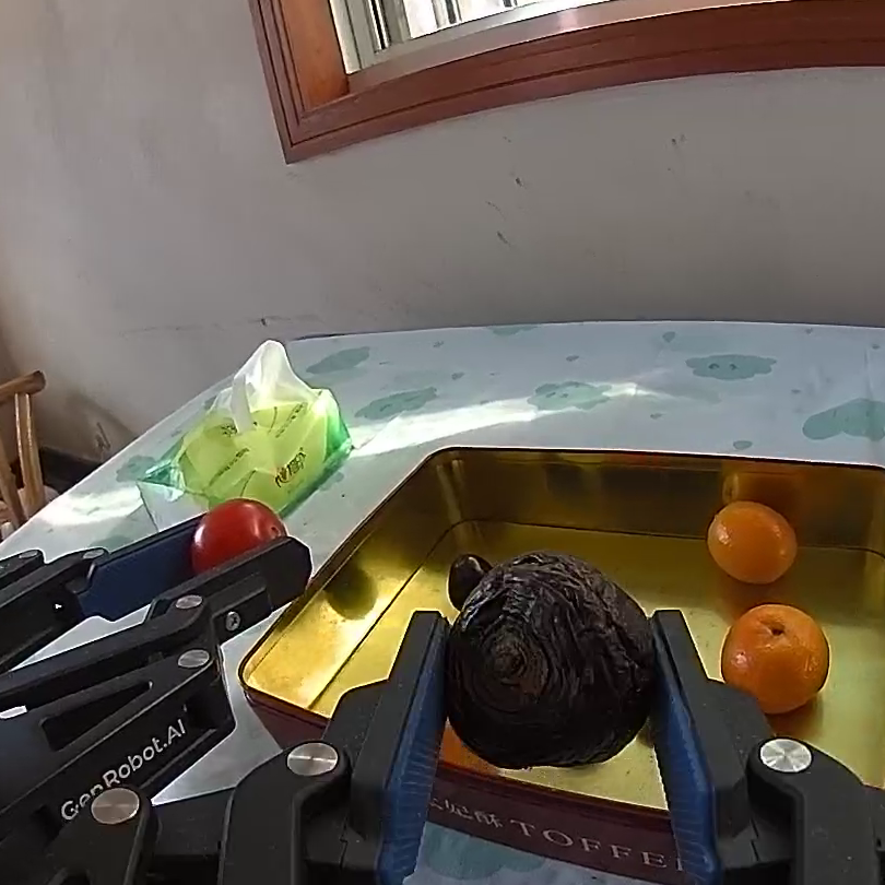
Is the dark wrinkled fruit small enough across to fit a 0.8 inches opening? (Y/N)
N

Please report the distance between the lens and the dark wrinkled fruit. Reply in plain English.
Close to 4 inches.

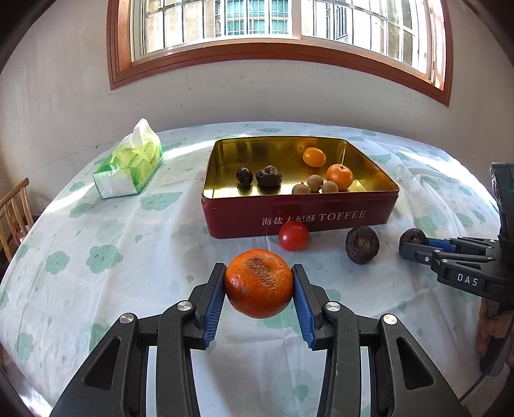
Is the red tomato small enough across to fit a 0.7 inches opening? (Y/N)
N

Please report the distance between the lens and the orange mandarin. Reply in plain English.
Close to 4 inches.

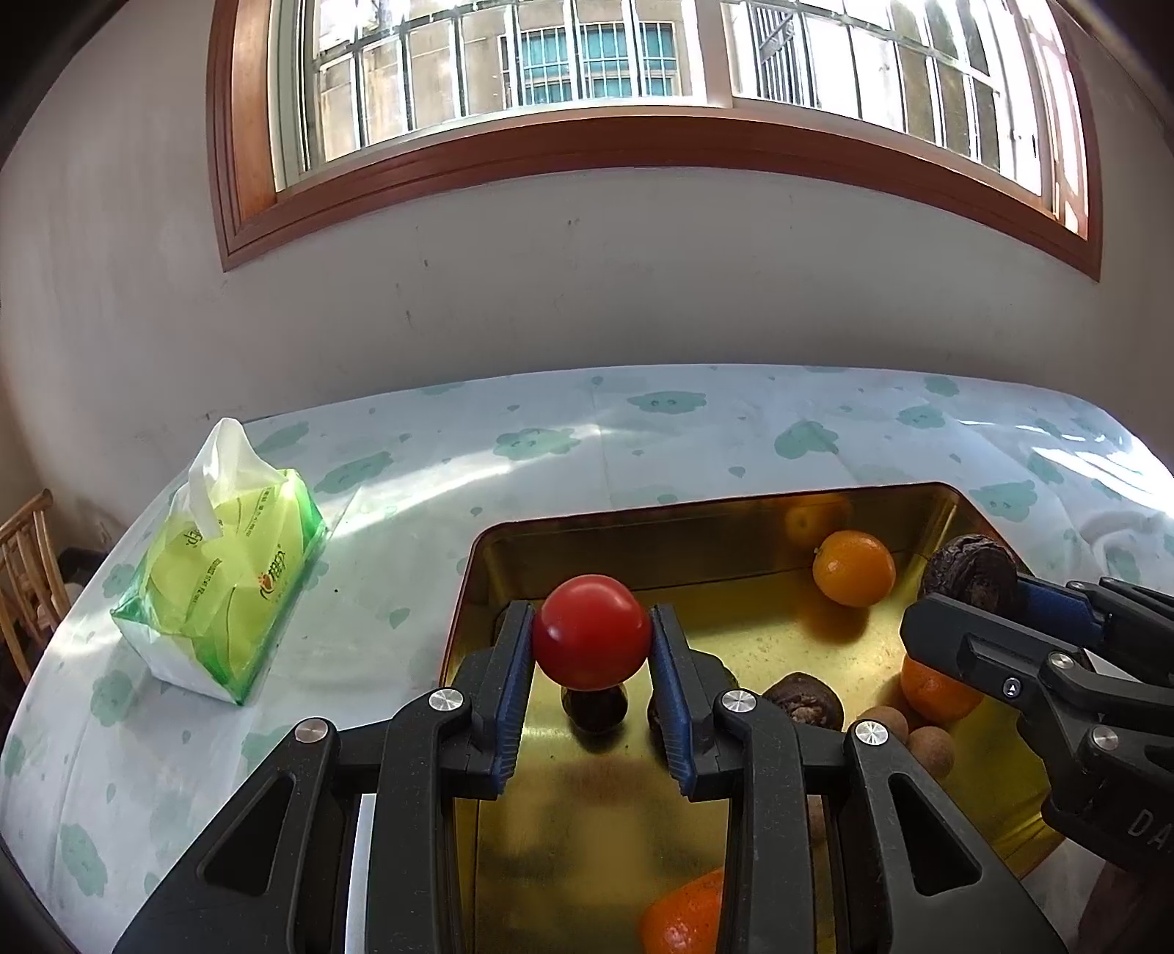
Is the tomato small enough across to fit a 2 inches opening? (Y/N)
Y

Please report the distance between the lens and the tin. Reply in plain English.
Close to 7 inches.

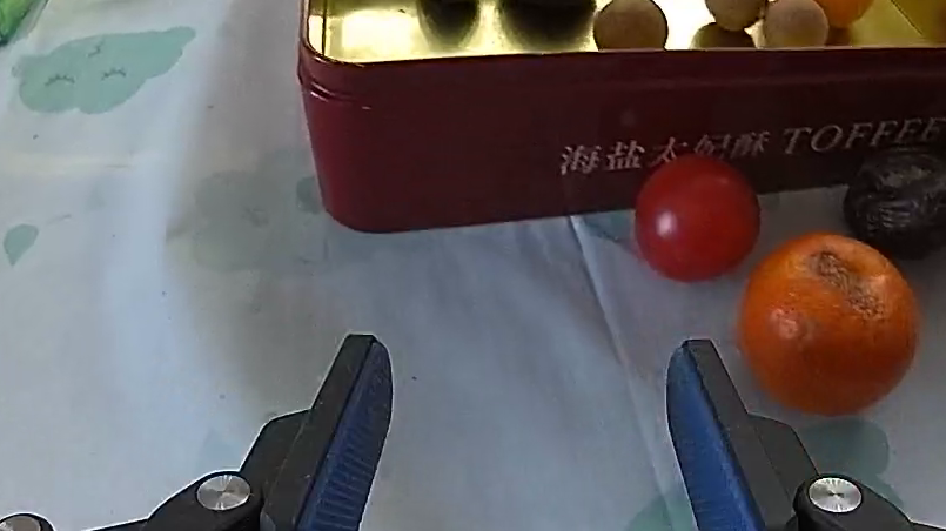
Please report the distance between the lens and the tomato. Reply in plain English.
Close to 6 inches.

